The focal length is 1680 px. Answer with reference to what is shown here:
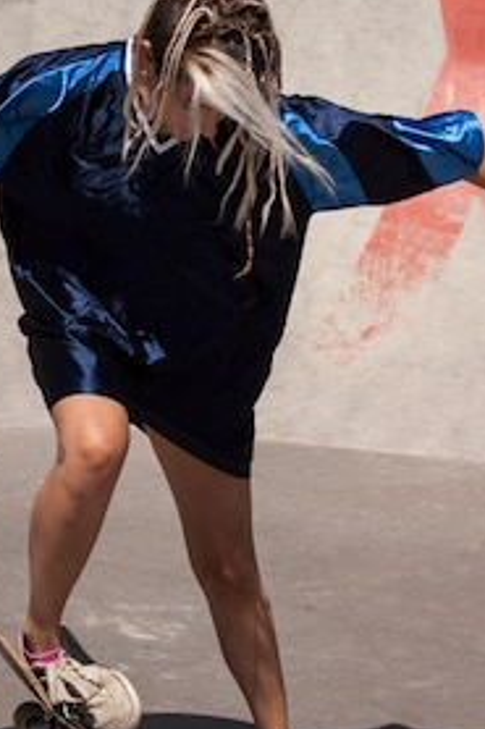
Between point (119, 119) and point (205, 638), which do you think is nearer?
point (119, 119)

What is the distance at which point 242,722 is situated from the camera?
4.02 m

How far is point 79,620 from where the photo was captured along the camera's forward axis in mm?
4634

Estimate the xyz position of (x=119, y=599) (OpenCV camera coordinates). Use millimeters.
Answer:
(-350, 663, 4804)

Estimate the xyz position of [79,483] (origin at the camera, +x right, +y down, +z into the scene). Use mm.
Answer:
(-287, 210, 2980)

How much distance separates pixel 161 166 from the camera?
9.86 feet

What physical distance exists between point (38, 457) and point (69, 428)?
3.24m

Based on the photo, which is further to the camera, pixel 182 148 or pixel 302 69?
pixel 302 69

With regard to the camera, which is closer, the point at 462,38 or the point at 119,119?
the point at 119,119

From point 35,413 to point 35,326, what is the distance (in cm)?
360

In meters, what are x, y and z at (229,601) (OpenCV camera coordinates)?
(-0.03, 0.44, 3.17)

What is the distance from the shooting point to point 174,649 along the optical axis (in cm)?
445

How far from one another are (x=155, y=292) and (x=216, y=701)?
4.67 ft

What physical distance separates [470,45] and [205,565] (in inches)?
169

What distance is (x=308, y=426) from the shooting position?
6.65 meters

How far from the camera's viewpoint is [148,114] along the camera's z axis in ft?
9.79

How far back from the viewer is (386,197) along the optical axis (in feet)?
10.5

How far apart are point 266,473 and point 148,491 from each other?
0.52 m

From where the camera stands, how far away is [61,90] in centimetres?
309

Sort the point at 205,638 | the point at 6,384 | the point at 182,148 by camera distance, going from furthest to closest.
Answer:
the point at 6,384
the point at 205,638
the point at 182,148

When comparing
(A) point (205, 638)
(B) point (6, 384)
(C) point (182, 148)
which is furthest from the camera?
(B) point (6, 384)

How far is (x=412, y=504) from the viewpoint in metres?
5.85

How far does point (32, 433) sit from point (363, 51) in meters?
2.16
